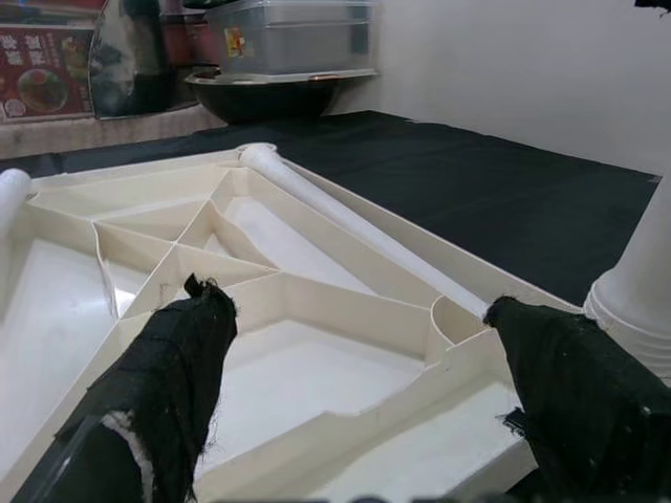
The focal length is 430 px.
I'd like to know which is nearer the camera: pixel x=219, y=30 or pixel x=40, y=198.
pixel x=40, y=198
Need depth of pixel x=280, y=309 from the camera.
28.2 centimeters
Please report the distance between the lens and pixel x=117, y=39.
97.5 centimeters
How far from pixel x=120, y=47 is pixel x=219, y=30?
25.1 centimeters
I want to know how far pixel x=120, y=47 is from the camera.
98.2 centimeters
